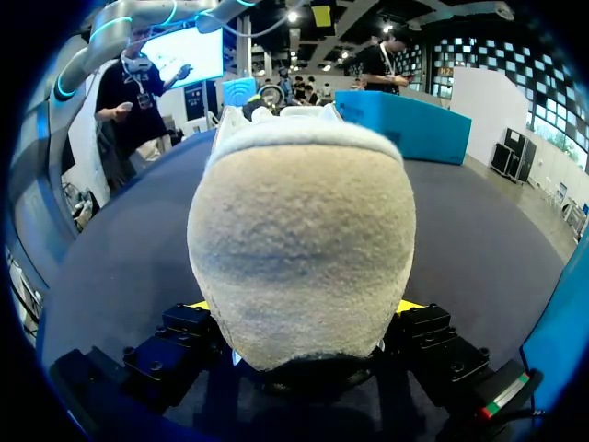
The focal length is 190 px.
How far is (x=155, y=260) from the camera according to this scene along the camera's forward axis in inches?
6.10

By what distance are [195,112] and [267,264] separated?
17.024ft

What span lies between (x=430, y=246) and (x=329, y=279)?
169mm

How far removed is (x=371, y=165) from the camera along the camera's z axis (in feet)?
0.15

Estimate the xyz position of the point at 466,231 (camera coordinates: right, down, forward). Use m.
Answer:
(0.201, 0.007, 0.185)

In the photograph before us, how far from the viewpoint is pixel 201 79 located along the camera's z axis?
1.21m

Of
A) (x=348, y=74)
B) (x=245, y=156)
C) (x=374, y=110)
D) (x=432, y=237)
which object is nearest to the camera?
(x=245, y=156)

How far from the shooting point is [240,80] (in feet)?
7.53

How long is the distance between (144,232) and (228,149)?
0.794 feet

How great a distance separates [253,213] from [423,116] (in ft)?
1.46

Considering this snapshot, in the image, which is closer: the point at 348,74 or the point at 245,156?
the point at 245,156

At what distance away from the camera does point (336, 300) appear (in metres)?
0.05

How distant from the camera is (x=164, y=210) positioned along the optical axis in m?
0.23

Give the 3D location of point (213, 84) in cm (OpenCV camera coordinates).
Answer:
(-222.6, -335.5, 326.0)

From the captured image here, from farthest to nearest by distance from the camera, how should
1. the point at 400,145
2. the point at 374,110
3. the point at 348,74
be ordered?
the point at 348,74 > the point at 400,145 > the point at 374,110

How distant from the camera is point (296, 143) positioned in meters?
0.05

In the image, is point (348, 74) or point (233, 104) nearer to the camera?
point (233, 104)

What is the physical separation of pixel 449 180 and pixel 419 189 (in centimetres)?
12.2

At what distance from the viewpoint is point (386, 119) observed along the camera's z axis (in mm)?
320

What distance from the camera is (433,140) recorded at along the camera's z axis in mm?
350

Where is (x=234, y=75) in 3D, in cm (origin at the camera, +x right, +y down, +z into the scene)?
(-183.8, -380.4, 351.6)

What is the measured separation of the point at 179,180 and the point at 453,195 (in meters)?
0.50

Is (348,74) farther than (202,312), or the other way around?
(348,74)
